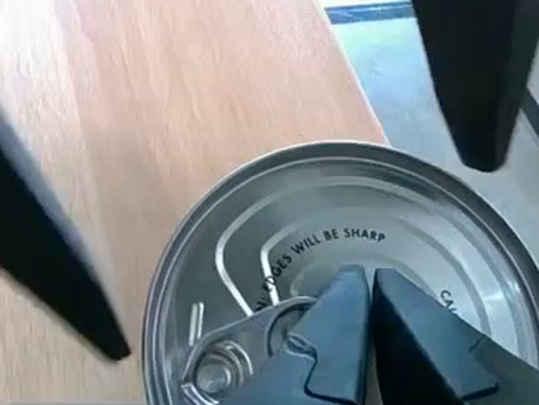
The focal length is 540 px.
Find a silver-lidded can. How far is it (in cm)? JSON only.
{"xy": [327, 206], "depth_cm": 12.0}
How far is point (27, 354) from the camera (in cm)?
15.6
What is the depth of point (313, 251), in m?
0.12
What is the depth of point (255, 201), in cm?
11.5
